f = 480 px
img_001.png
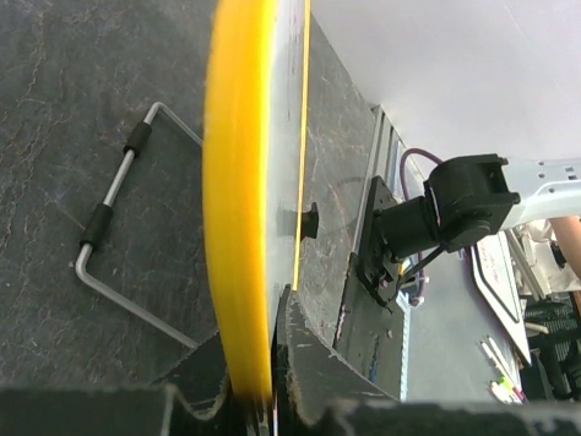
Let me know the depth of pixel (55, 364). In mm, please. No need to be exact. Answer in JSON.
{"answer_mm": 212}
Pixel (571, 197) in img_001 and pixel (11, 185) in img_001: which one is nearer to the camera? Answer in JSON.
{"answer": "pixel (11, 185) in img_001"}
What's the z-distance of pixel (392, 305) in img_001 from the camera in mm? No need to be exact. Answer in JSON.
{"answer_mm": 556}
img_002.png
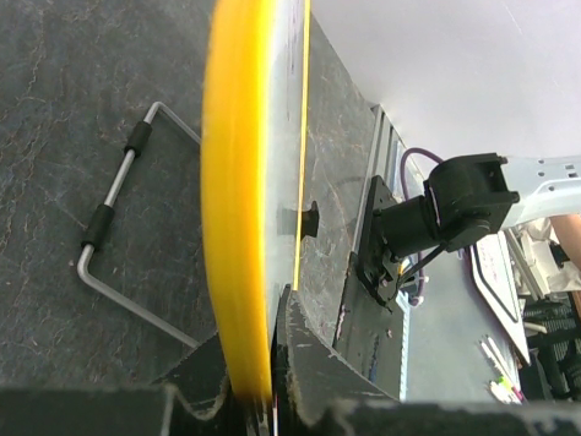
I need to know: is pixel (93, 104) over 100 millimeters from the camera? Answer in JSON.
{"answer": true}
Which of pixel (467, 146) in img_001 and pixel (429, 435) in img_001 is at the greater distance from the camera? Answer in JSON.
{"answer": "pixel (467, 146) in img_001"}
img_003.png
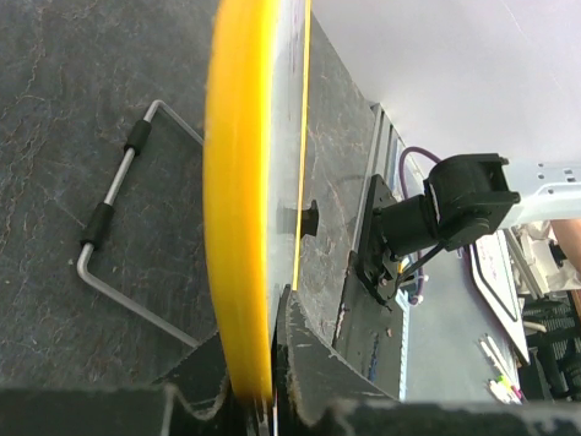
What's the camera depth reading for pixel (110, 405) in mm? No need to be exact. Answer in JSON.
{"answer_mm": 32}
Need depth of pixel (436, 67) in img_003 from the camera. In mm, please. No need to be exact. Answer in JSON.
{"answer_mm": 767}
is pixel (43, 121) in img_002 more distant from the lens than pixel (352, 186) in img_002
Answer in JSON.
{"answer": false}
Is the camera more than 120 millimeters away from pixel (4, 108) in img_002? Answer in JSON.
{"answer": true}
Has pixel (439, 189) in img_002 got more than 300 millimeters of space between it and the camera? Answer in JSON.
{"answer": true}
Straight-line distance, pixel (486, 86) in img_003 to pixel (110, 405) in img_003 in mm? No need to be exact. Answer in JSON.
{"answer_mm": 837}
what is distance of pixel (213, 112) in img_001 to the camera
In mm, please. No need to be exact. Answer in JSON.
{"answer_mm": 61}
